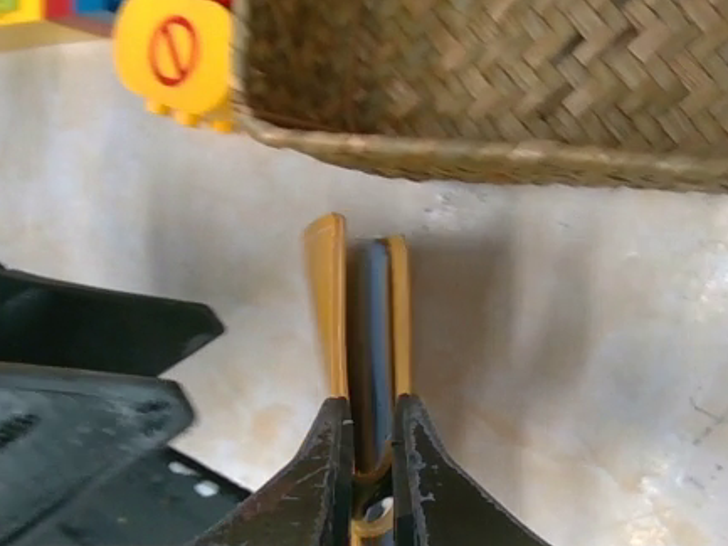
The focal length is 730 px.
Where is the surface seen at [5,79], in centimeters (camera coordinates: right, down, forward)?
(-17.6, -9.5, 36.9)

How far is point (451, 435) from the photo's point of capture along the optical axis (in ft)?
0.776

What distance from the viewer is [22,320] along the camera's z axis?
0.256m

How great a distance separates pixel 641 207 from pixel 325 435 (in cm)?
12.7

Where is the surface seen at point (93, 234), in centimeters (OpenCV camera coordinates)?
(-12.2, -1.7, 33.7)

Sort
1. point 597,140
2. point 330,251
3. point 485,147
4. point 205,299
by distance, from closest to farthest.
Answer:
point 485,147 < point 330,251 < point 597,140 < point 205,299

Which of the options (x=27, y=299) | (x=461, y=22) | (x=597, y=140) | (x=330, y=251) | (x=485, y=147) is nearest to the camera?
(x=485, y=147)

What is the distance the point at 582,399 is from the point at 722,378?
3.9 cm

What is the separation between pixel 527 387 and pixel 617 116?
0.084 meters

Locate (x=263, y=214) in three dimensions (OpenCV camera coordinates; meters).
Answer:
(-0.038, -0.022, 0.279)

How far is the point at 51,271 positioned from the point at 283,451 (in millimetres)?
157

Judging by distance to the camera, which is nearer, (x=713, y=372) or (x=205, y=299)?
(x=713, y=372)

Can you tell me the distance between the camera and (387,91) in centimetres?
24.4

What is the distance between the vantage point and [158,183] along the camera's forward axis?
1.021ft

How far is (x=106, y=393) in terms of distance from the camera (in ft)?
0.548

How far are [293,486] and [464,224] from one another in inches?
5.91

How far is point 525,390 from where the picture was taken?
0.729 feet

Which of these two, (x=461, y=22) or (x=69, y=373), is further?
(x=461, y=22)

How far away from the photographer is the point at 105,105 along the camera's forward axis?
0.329 m

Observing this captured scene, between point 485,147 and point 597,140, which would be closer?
point 485,147

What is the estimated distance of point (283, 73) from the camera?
223 millimetres

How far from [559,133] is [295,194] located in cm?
10.1

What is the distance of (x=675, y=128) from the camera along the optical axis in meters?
0.194
